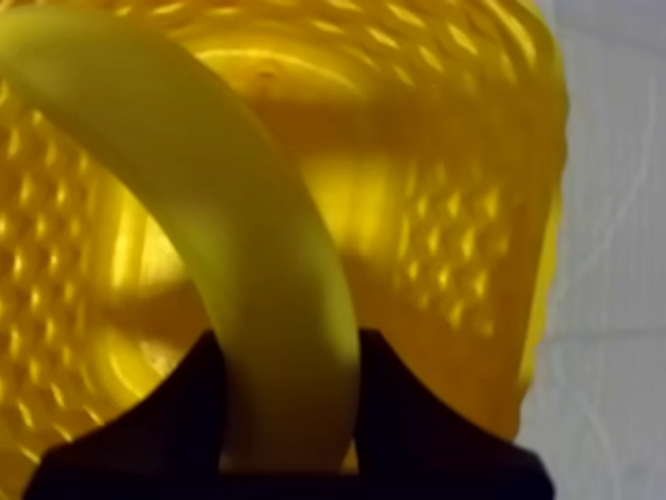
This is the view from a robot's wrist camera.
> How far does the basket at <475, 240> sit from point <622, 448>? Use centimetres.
20.5 centimetres.
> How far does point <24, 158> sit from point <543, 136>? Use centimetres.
17.4 centimetres.
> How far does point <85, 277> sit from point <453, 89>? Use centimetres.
17.1 centimetres.
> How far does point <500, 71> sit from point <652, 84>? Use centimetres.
17.9 centimetres.
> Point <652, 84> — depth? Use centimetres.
26.8 centimetres.
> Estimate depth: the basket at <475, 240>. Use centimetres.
18.5 centimetres.
